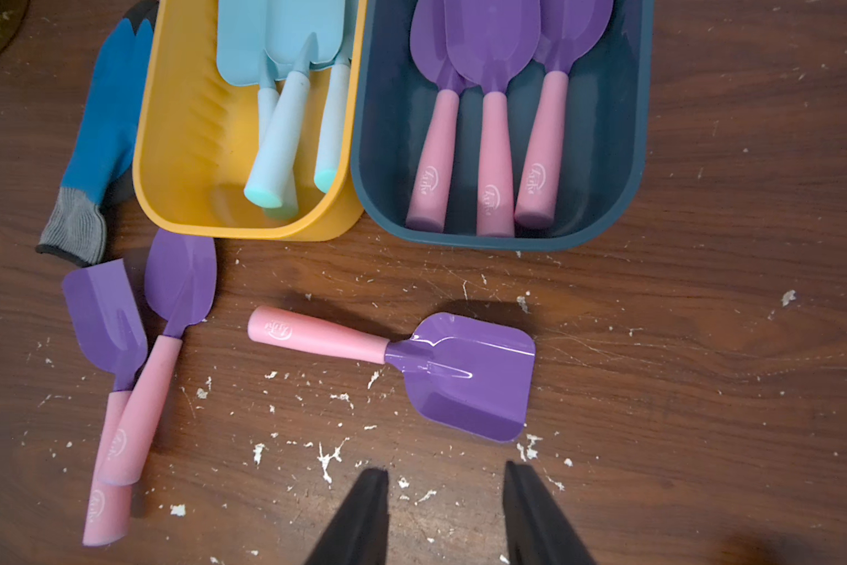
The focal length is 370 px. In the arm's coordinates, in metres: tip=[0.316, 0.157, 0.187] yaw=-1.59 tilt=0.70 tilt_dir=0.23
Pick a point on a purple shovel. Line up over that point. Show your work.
Purple shovel: at (464, 381)
Spot straight below the gripper: (483, 414)
Gap right in the image ≈ -0.012 m
Gap up in the image ≈ 0.019 m
Image right, in the arm's axes = (cos(yaw), sin(yaw)) = (cos(-1.59), sin(-1.59)) = (-0.019, -1.000)
Image up, in the arm's axes = (-sin(yaw), cos(yaw)) = (1.000, -0.019)
Move = gap right * image right + gap up * image up = -0.012 * (-0.019, -1.000) + 0.019 * (1.000, -0.019) = (0.019, 0.012) m
Goal = tip + move = (0.316, 0.157) + (0.019, 0.012) = (0.335, 0.169) m
Distance to move = sqrt(0.019^2 + 0.012^2) = 0.022 m
Lined up before the move (within 0.02 m)? 0.022 >= 0.02, so no
